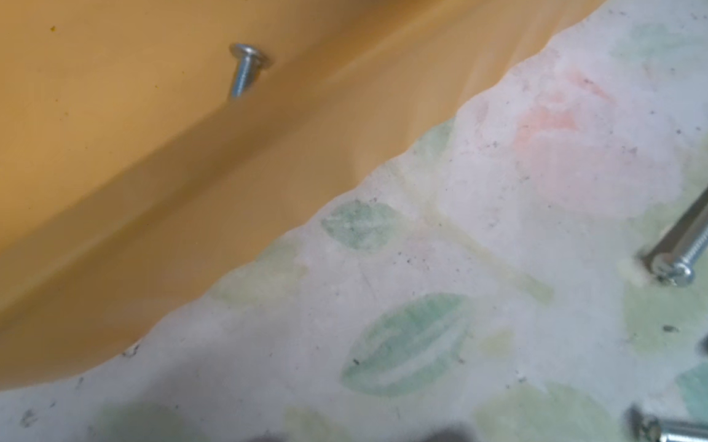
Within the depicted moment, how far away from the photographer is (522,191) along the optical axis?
0.11m

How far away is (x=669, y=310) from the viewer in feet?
0.32

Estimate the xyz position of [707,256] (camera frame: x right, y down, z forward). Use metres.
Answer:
(0.092, 0.009, 0.100)

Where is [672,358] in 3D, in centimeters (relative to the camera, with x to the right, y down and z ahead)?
(7.8, 3.2, 9.5)

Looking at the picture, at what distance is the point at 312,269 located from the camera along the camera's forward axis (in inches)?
4.36

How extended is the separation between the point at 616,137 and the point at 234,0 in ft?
0.39

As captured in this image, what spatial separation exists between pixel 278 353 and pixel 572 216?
84mm

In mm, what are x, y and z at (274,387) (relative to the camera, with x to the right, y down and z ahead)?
(-19, 38, 104)

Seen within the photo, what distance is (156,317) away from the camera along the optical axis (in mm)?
104

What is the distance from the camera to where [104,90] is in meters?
0.13

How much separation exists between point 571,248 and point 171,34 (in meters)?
0.13

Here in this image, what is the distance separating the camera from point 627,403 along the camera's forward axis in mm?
94

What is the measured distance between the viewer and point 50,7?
13.6cm

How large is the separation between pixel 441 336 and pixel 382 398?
0.02m

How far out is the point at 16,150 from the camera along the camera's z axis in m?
0.12

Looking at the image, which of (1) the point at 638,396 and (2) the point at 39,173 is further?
(2) the point at 39,173

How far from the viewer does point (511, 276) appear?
104 mm

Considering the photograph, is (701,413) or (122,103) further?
(122,103)

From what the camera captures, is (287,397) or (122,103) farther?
(122,103)

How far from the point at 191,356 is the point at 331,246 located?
0.143 ft

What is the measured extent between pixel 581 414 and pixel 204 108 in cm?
12.4
